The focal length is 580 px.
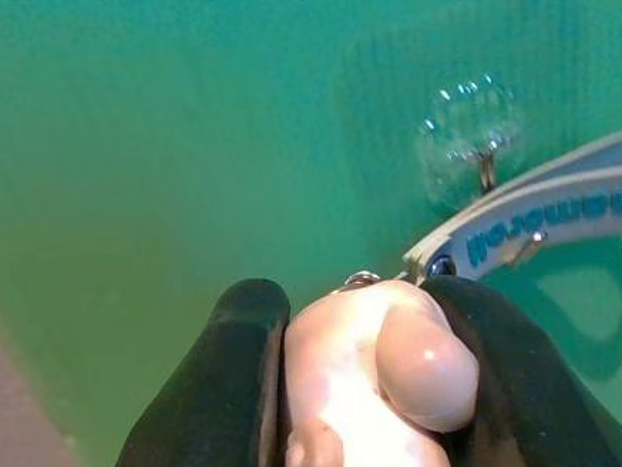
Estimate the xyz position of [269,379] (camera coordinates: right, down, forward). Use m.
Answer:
(-0.005, 0.018, 0.071)

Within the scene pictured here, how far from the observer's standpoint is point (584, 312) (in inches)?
5.20

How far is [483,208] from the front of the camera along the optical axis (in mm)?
109

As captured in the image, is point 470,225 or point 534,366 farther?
point 470,225

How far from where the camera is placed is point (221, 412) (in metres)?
0.063

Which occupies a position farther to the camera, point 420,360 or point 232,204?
point 232,204

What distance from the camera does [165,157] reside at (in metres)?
0.098

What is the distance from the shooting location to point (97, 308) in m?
0.105

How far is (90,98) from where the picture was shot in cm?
9.3

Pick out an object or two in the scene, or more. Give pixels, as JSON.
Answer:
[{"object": "clear adhesive wall hook", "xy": [468, 147]}]

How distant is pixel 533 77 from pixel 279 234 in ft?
0.185

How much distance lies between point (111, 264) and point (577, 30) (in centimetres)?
9.6

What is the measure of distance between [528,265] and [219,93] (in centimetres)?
7.5

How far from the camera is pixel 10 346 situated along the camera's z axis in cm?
10.4

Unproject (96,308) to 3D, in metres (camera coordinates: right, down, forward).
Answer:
(-0.039, 0.014, 0.104)

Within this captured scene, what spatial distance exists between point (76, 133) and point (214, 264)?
0.032m

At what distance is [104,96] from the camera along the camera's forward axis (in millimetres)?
93
